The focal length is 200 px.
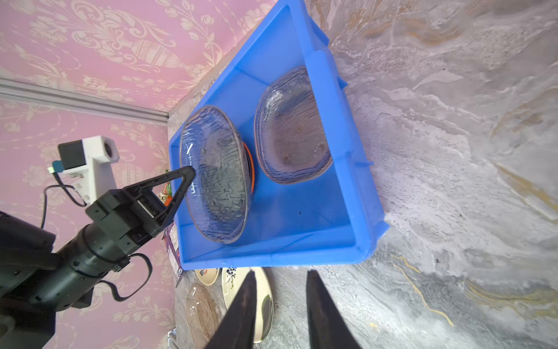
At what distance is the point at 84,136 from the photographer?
23.50 inches

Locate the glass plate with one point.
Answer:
(216, 174)

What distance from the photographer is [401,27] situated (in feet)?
0.698

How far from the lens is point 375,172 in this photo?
0.751 ft

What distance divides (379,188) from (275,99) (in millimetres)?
185

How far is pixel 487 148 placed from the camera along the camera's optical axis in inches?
6.64

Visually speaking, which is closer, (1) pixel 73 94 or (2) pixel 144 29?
(2) pixel 144 29

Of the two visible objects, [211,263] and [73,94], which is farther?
[73,94]

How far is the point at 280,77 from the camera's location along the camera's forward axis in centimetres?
28.2

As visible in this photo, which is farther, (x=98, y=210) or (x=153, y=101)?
(x=153, y=101)

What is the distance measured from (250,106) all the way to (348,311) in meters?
0.321

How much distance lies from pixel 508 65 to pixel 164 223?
0.376 metres

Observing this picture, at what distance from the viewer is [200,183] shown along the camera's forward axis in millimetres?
294

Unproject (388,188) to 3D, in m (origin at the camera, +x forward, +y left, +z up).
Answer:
(0.220, -0.122, -0.019)

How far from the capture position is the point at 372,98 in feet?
0.765

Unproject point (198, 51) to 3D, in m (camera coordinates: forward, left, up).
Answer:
(0.457, 0.193, 0.259)

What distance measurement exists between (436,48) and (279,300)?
0.378m

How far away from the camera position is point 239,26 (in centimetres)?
40.0
